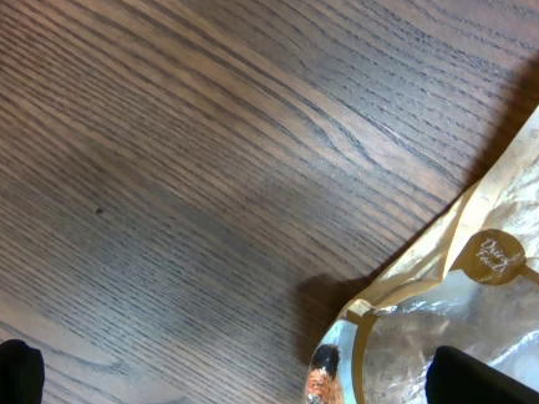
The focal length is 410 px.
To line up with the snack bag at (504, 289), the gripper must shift right.
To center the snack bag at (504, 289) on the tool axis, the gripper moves 10.9 centimeters to the right and 2.2 centimeters down.
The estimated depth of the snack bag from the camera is 15.9 centimeters.
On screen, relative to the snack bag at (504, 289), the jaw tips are lower.
